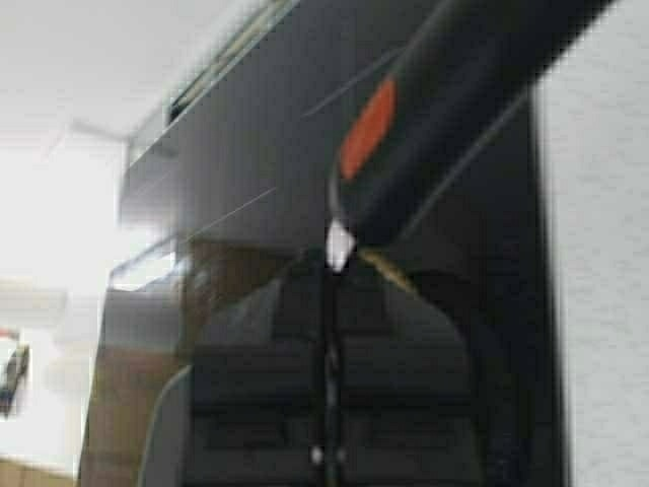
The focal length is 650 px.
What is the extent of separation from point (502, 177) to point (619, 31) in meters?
0.097

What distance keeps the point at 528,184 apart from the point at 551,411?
12.1 cm

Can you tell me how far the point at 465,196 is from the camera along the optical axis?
0.393m

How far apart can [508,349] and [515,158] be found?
107mm

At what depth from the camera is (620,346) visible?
302 mm

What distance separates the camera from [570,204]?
339mm

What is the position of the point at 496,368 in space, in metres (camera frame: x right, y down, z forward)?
(0.075, 0.075, 0.345)

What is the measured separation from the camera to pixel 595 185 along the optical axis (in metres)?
0.330

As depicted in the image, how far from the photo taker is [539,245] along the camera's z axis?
34.5 cm

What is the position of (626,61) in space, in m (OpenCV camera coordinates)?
(0.138, -0.084, 0.330)

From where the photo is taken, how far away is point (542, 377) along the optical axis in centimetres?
32.6

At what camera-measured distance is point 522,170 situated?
1.194 feet

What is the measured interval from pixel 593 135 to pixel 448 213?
10.0 cm

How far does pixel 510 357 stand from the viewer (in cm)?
34.3

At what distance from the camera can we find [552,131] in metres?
0.358

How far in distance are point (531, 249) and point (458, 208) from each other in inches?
2.41

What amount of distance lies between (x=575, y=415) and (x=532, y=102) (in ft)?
0.562

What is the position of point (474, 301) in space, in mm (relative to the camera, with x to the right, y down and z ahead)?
(67, 42, 368)
